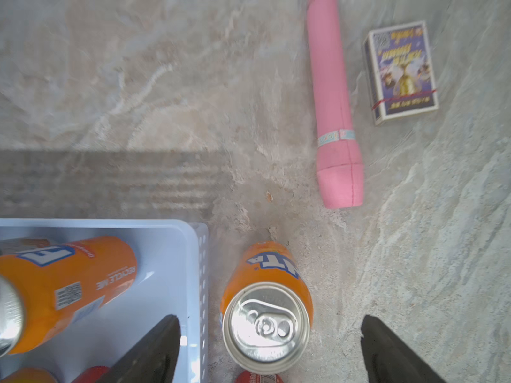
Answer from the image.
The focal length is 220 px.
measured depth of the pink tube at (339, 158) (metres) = 0.202
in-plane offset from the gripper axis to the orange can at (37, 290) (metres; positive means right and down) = (-0.155, +0.024)
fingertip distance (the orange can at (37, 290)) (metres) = 0.162
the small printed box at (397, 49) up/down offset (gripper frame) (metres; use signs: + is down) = -0.120
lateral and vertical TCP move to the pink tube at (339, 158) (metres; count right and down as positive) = (+0.064, -0.031)
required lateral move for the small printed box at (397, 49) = right
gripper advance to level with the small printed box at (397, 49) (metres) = 0.208
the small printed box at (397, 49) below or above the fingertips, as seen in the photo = above
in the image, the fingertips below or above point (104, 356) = above
